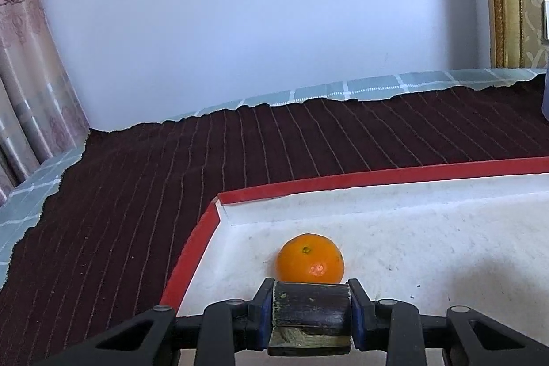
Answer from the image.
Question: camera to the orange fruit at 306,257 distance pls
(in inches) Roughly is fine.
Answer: Measured from the camera, the orange fruit at 306,257 is 8 in away.

